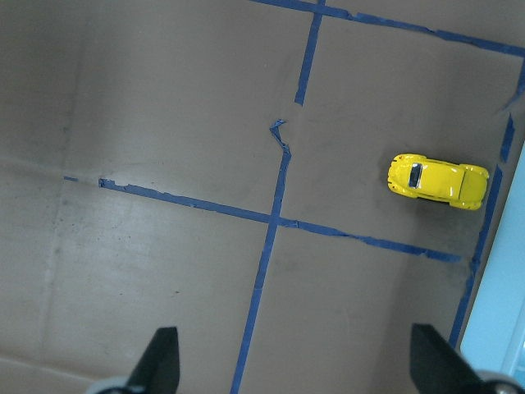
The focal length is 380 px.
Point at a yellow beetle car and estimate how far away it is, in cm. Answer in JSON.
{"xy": [416, 176], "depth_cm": 40.1}
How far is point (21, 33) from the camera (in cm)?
43.3
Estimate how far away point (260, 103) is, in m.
0.430
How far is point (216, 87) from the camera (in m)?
0.430
